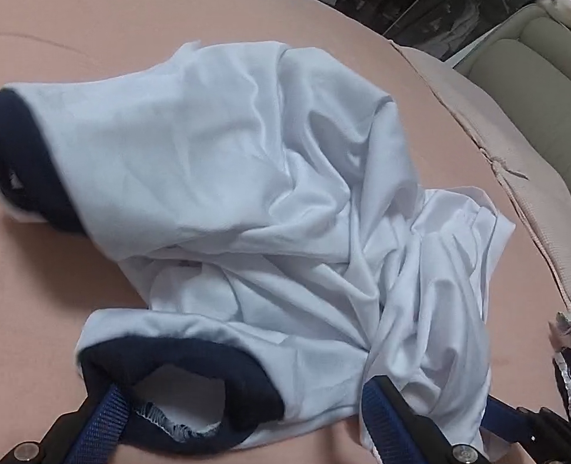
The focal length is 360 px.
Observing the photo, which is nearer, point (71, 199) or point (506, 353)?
point (71, 199)

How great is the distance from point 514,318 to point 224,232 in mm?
340

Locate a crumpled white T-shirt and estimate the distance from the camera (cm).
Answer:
(249,207), 12.3 cm

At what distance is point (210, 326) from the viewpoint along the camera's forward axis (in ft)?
0.36

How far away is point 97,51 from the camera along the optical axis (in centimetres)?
24.1

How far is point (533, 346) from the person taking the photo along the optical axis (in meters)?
0.31

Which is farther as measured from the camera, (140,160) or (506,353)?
(506,353)

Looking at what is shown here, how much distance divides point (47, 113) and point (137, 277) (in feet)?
0.23

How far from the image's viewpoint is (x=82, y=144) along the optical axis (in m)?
0.10

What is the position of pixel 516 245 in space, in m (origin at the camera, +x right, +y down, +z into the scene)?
(0.352, 0.008, 0.468)

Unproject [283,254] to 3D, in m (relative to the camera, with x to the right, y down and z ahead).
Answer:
(-0.001, 0.008, 0.134)

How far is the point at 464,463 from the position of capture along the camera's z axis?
6.5cm

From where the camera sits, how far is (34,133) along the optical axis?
0.09 metres

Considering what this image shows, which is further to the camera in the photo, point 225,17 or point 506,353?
point 225,17

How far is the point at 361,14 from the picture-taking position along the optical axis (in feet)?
5.35

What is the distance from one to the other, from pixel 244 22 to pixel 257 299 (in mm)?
466

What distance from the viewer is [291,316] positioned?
0.14m

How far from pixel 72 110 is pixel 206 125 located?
49 mm
